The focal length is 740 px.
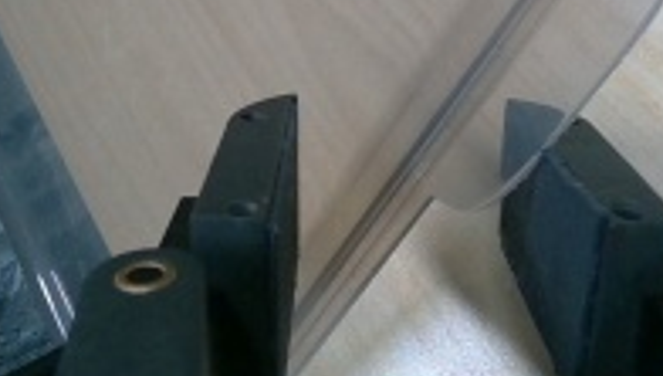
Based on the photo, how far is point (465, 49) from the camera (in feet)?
0.349

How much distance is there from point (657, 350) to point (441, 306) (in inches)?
2.13

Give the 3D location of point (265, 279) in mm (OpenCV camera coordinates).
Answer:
(-7, 9, 75)

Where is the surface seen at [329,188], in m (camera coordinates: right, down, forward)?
(0.000, 0.000, 0.120)

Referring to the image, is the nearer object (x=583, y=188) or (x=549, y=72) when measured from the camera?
(x=583, y=188)

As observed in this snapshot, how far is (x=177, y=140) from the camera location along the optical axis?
15.6 centimetres

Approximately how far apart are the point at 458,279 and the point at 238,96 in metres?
0.058

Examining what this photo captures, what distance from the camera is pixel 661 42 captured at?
0.365 ft

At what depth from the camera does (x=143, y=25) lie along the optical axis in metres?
0.167

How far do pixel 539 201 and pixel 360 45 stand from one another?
6.1 cm

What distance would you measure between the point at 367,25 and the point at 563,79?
0.166 feet

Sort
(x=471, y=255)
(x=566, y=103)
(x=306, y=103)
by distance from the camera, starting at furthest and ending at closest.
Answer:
(x=306, y=103) > (x=471, y=255) > (x=566, y=103)

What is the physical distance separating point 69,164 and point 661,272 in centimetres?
13.9

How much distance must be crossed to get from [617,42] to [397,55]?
45mm

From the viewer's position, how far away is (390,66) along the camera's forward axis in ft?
0.435

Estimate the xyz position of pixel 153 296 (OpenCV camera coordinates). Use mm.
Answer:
(-16, 10, 68)

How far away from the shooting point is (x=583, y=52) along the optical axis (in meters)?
0.095

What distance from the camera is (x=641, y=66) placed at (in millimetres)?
109

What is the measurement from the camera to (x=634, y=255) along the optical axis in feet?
0.234

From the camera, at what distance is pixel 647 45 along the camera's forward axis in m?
0.106

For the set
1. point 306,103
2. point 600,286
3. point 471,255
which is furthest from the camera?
point 306,103

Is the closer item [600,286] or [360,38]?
[600,286]

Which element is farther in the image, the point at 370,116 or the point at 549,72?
the point at 370,116
